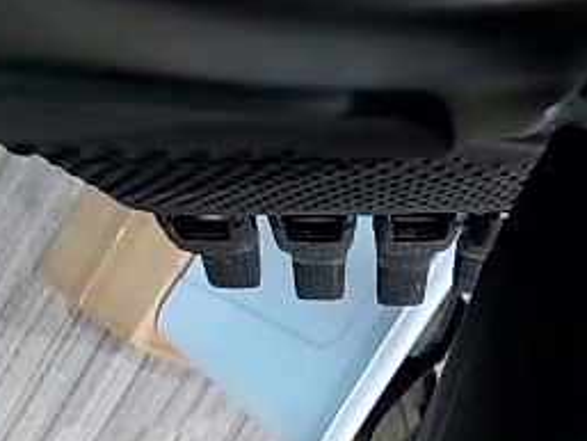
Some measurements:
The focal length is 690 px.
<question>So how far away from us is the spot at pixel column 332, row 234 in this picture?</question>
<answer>roughly 13.6 centimetres</answer>
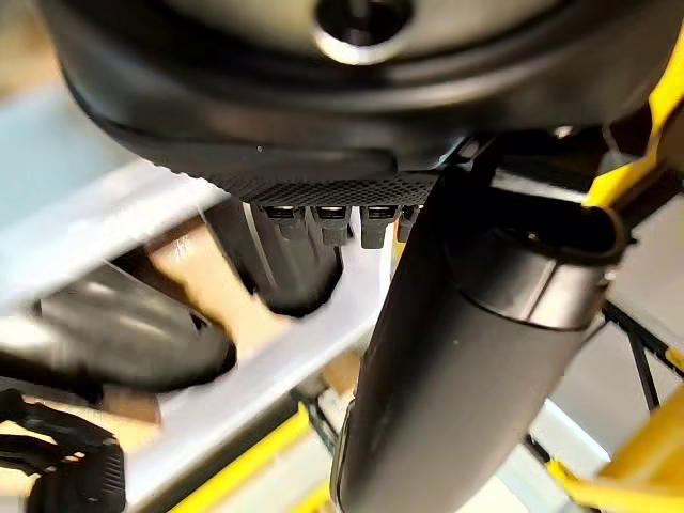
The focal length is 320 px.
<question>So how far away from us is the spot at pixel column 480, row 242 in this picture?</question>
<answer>roughly 5.2 centimetres</answer>
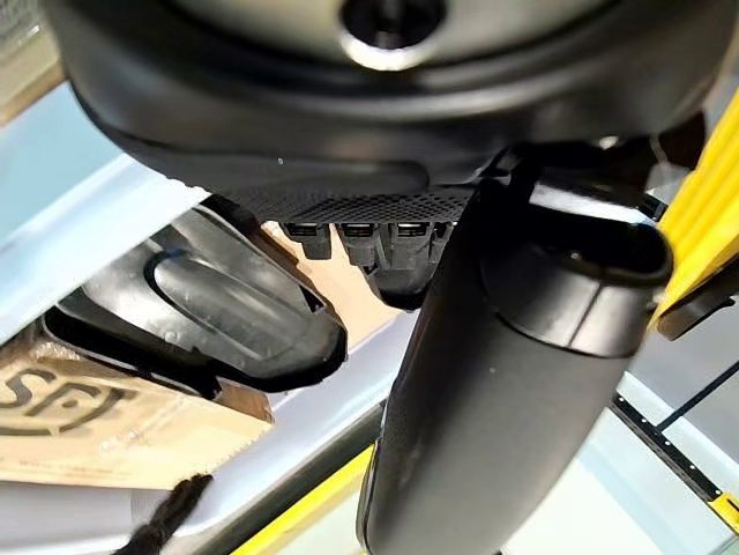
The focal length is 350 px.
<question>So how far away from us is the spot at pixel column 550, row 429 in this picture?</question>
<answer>roughly 6.2 centimetres</answer>
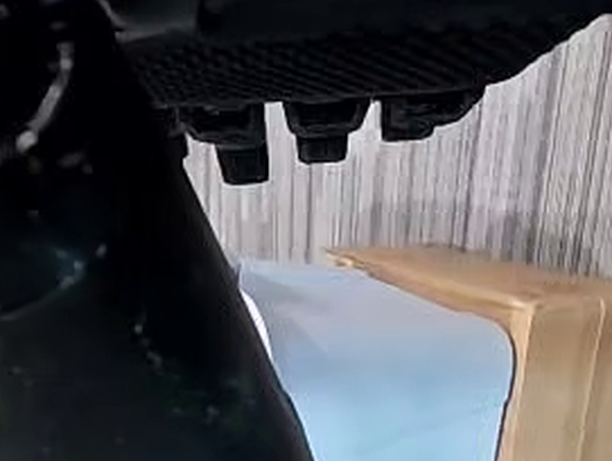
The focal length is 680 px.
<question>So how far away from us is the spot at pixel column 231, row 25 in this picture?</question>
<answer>roughly 6.8 centimetres</answer>
